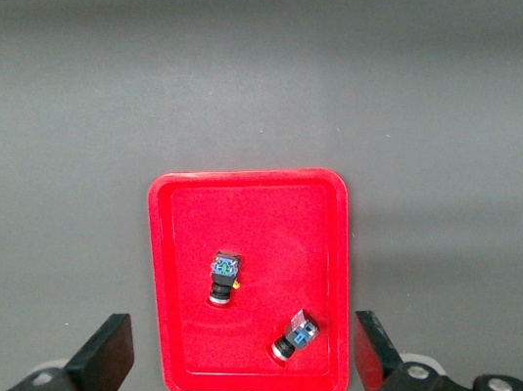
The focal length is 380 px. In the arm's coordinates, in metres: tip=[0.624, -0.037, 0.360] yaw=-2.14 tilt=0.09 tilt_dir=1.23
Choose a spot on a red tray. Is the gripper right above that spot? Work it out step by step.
Red tray: pixel (279, 218)
Going straight down, the gripper lands at: (284, 210)
Gap right in the image ~ -0.007 m
Gap up in the image ~ -0.012 m
Image right, in the arm's axes = (cos(yaw), sin(yaw)) = (cos(-2.14), sin(-2.14)) = (-0.539, -0.842)
Image up, in the arm's axes = (-sin(yaw), cos(yaw)) = (0.842, -0.539)
Move = gap right * image right + gap up * image up = -0.007 * (-0.539, -0.842) + (-0.012) * (0.842, -0.539) = (-0.006, 0.012) m
Target = tip + move = (0.624, -0.037) + (-0.006, 0.012) = (0.618, -0.025) m
Distance to move = sqrt((-0.006)**2 + 0.012**2) = 0.013 m
Lined up (within 0.02 m)? 0.013 < 0.02, so yes
